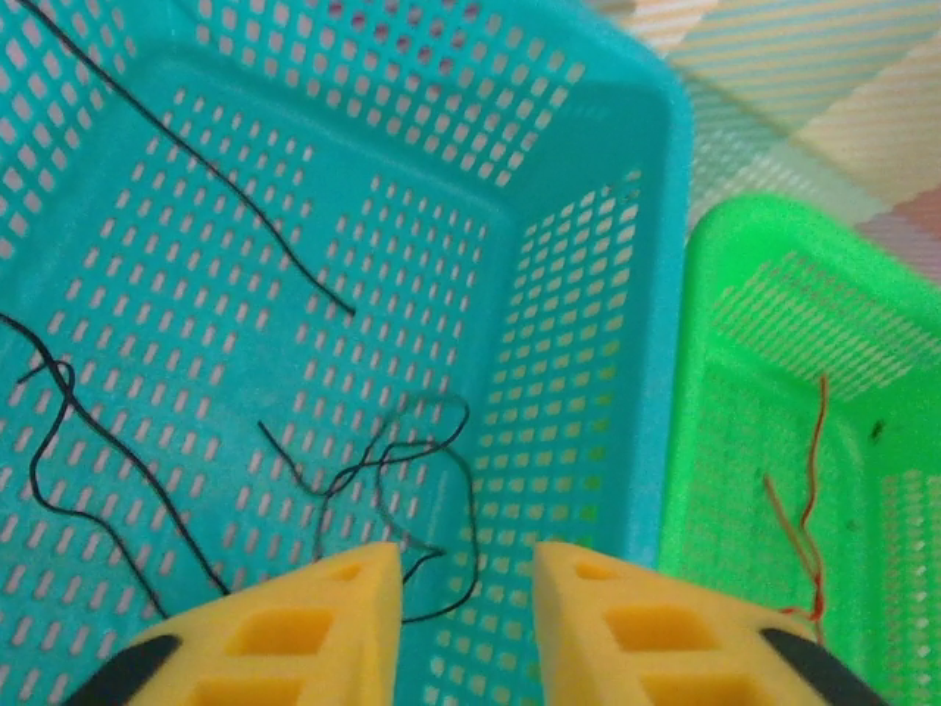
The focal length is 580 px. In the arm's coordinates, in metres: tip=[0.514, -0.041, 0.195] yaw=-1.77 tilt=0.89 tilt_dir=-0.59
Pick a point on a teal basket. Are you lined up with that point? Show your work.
Teal basket: pixel (472, 165)
Spot straight below the gripper: (296, 568)
Offset right in the image ≈ 0.070 m
Offset up in the image ≈ 0.199 m
Image right, in the arm's axes = (cos(yaw), sin(yaw)) = (cos(-1.77), sin(-1.77)) = (-0.198, -0.980)
Image up, in the arm's axes = (-sin(yaw), cos(yaw)) = (0.980, -0.198)
Move = offset right · image right + offset up · image up = 0.070 · (-0.198, -0.980) + 0.199 · (0.980, -0.198) = (0.181, -0.108) m
New position = tip + move = (0.514, -0.041) + (0.181, -0.108) = (0.695, -0.149) m
Length of the move = √(0.181² + (-0.108)²) = 0.211 m
Lined up (within 0.02 m)? 0.211 ≥ 0.02, so no
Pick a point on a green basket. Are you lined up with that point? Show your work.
Green basket: pixel (791, 300)
Spot straight below the gripper: (296, 568)
Offset right in the image ≈ 0.240 m
Offset up in the image ≈ 0.133 m
Image right, in the arm's axes = (cos(yaw), sin(yaw)) = (cos(-1.77), sin(-1.77)) = (-0.198, -0.980)
Image up, in the arm's axes = (-sin(yaw), cos(yaw)) = (0.980, -0.198)
Move = offset right · image right + offset up · image up = 0.240 · (-0.198, -0.980) + 0.133 · (0.980, -0.198) = (0.083, -0.262) m
New position = tip + move = (0.514, -0.041) + (0.083, -0.262) = (0.597, -0.303) m
Length of the move = √(0.083² + (-0.262)²) = 0.275 m
Lined up (within 0.02 m)? 0.275 ≥ 0.02, so no
